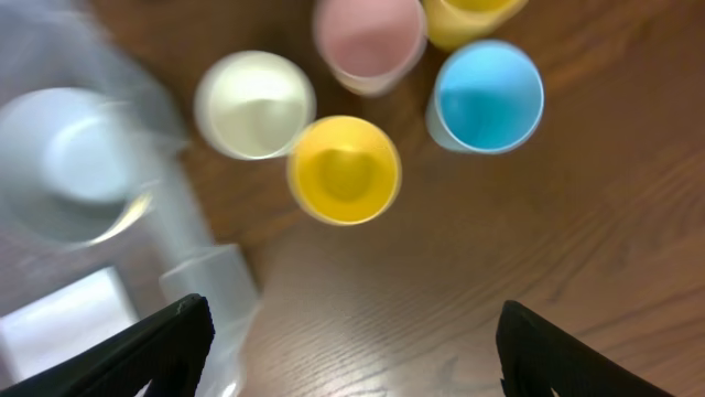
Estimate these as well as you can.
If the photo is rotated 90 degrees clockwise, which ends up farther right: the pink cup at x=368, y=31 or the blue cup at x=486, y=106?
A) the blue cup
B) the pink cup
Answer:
B
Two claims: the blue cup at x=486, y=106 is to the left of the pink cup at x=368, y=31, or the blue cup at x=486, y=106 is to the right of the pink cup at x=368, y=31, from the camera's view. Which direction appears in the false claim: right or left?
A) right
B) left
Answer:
B
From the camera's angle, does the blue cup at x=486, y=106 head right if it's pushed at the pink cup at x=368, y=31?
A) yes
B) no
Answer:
B
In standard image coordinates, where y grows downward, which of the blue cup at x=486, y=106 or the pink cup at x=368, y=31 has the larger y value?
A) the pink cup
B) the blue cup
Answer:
B
